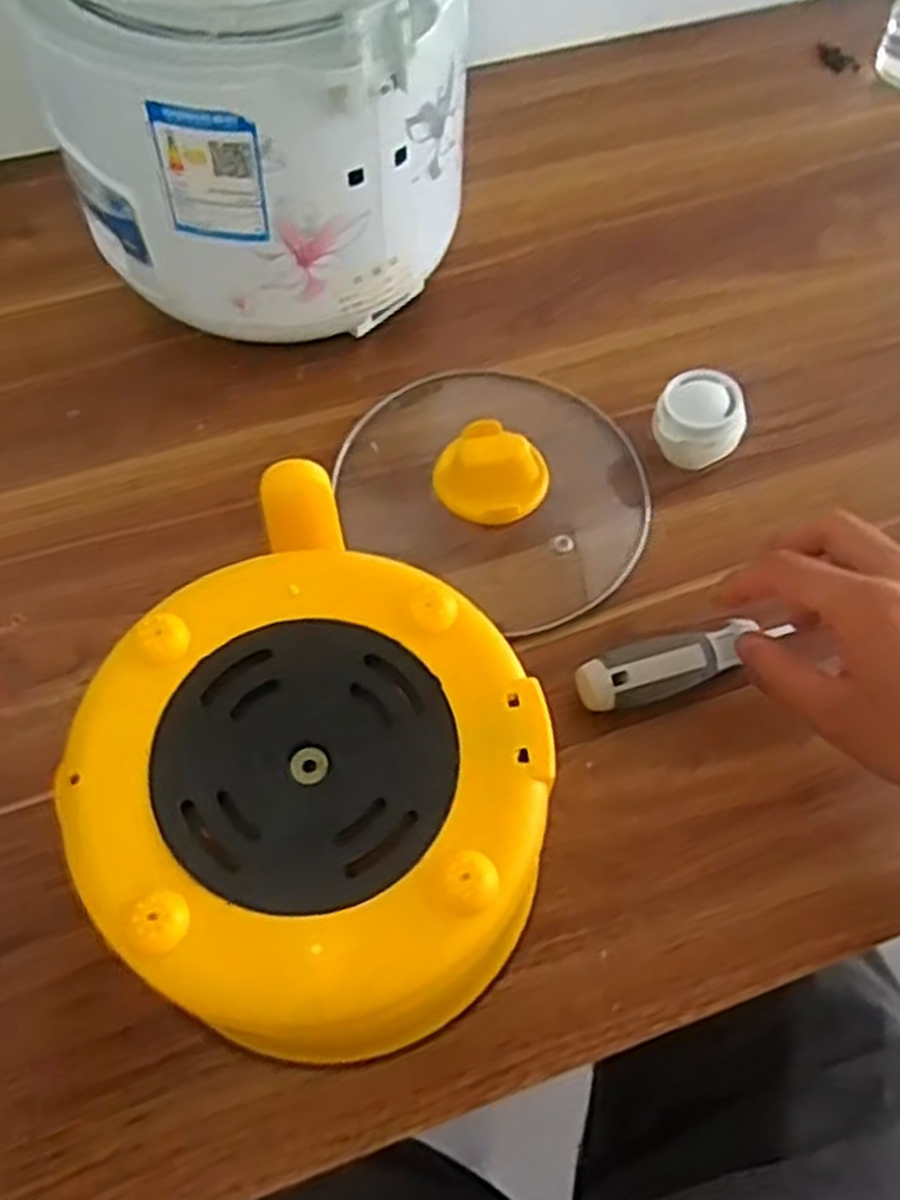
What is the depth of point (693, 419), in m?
0.460
